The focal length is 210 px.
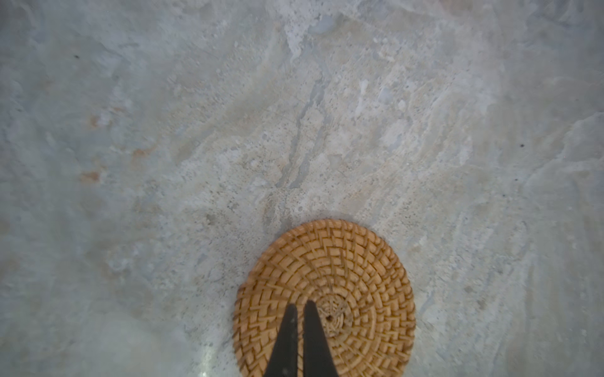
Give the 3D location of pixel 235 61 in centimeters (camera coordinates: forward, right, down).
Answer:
(12.9, -3.7, -7.5)

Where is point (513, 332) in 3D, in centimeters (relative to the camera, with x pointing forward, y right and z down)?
(14.3, 14.7, 8.8)

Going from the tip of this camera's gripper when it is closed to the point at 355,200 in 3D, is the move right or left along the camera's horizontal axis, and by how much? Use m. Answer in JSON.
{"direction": "right", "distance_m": 0.038}

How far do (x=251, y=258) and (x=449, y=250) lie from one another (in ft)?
0.427

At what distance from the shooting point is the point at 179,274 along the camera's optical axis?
0.378ft

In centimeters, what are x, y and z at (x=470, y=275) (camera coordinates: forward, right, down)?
(14.2, 11.7, 5.1)

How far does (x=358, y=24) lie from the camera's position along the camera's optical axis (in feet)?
0.473

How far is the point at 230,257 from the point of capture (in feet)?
0.394

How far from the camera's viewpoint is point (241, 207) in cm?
12.3

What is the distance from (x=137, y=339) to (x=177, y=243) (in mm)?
49

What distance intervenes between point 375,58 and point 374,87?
0.062 ft

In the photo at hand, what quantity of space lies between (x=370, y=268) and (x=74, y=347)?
6.28 inches

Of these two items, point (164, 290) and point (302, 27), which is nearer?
point (164, 290)

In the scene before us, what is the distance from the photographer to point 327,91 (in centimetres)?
13.7

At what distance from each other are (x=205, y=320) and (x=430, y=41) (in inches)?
8.87

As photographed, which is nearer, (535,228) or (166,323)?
(166,323)

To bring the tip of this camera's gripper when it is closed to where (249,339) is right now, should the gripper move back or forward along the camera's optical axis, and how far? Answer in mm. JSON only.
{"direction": "forward", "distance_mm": 18}

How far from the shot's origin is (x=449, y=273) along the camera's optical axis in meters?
0.140

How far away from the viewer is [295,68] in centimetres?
13.5

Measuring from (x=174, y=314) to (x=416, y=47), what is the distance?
221 millimetres

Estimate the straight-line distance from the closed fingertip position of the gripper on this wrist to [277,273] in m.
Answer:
0.028

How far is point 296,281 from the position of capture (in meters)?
0.119

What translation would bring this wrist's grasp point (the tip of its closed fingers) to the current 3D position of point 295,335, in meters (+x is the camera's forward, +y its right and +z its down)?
(-0.020, 0.000, -0.004)

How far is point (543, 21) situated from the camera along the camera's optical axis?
0.172 metres

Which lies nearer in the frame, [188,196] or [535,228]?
[188,196]
